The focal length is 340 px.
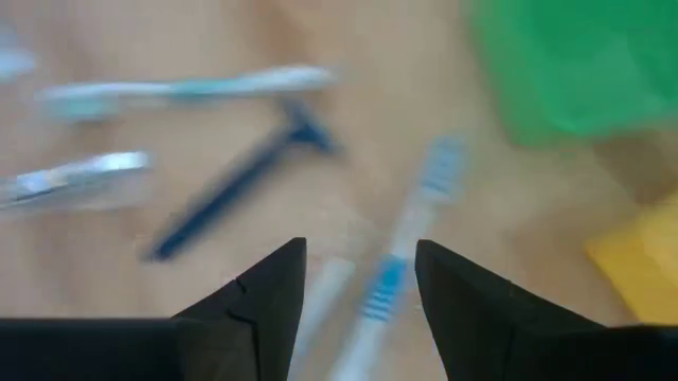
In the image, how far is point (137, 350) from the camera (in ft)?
0.11

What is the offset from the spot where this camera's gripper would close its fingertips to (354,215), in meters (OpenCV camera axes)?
(-0.001, -0.006, 0.073)

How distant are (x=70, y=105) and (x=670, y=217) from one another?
294mm

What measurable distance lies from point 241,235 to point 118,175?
0.265 feet

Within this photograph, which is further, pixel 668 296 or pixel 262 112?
pixel 262 112

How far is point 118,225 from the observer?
18.9cm

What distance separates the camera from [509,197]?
0.586ft

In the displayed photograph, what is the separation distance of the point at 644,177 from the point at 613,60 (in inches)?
2.59

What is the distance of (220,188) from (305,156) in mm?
50

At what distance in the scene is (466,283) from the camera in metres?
0.07

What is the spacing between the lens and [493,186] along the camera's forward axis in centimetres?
18.0

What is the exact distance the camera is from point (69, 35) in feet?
0.71

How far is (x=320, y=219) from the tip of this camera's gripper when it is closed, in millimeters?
76

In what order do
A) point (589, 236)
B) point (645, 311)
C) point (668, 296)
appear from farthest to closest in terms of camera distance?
1. point (589, 236)
2. point (645, 311)
3. point (668, 296)

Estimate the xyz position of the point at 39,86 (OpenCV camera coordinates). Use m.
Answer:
(-0.182, -0.065, 0.210)

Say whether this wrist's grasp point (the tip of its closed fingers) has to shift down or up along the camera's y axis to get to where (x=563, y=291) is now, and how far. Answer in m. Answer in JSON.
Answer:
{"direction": "down", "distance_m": 0.031}

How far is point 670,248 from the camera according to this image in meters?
0.12

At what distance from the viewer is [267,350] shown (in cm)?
6.6

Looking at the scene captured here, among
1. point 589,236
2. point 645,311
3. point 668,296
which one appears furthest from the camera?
point 589,236

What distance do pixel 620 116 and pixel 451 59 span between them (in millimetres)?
93

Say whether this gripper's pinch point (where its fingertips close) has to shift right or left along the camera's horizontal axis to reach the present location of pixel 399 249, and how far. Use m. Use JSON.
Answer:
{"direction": "right", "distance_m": 0.022}

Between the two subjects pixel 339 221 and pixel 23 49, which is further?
pixel 23 49

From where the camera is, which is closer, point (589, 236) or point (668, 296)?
point (668, 296)

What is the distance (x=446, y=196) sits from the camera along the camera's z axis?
0.18m

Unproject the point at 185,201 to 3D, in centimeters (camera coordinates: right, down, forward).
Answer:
(-8.3, 0.5, 18.9)

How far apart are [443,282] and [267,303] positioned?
0.04m

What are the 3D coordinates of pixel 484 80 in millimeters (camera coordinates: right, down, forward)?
(83, -62, 191)
